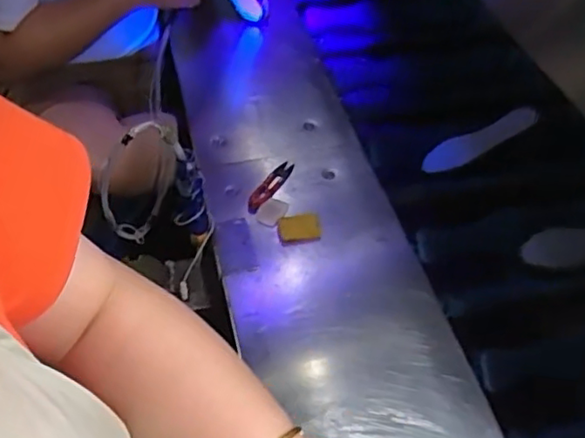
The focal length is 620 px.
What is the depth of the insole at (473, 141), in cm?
92.2
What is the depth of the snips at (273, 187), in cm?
84.4
